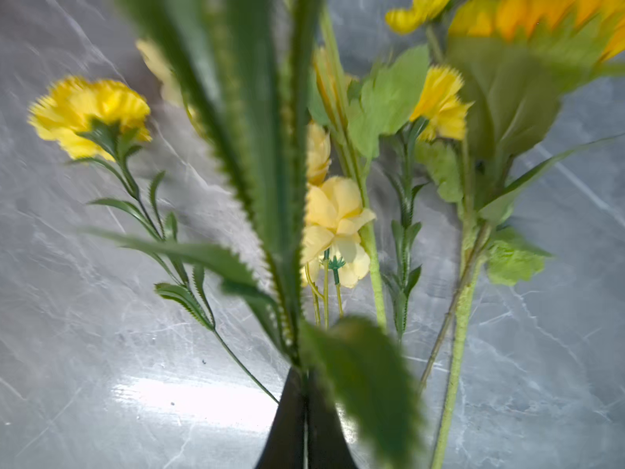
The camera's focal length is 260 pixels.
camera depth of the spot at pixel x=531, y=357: 229 millimeters.
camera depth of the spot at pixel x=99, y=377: 216 millimeters.
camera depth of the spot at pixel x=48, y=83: 219 millimeters.
